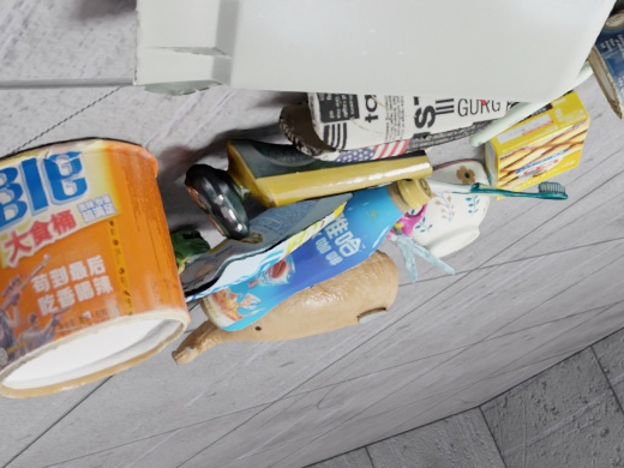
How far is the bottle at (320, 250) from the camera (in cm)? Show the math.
Edge pixels: (217, 327), (399, 199)
Physical size ~ 18.7 cm
Apparent size = sqrt((399 - 217)**2 + (327 - 199)**2) = 223 px
Focal length ~ 1100 px
Depth = focal length * physical size / apparent size = 1100 * 18.7 / 223 = 92.2 cm
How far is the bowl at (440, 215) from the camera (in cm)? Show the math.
Edge pixels: (481, 163), (423, 247)
Physical size ~ 9.5 cm
Apparent size = sqrt((481 - 423)**2 + (247 - 163)**2) = 102 px
Depth = focal length * physical size / apparent size = 1100 * 9.5 / 102 = 102.5 cm
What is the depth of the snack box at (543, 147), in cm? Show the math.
Edge pixels: (488, 180), (590, 118)
Physical size ~ 10.8 cm
Apparent size = sqrt((590 - 488)**2 + (180 - 118)**2) = 119 px
Depth = focal length * physical size / apparent size = 1100 * 10.8 / 119 = 99.8 cm
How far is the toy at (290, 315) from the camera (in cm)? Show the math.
Edge pixels: (174, 361), (399, 275)
Physical size ~ 22.8 cm
Apparent size = sqrt((399 - 174)**2 + (361 - 275)**2) = 241 px
Depth = focal length * physical size / apparent size = 1100 * 22.8 / 241 = 104.1 cm
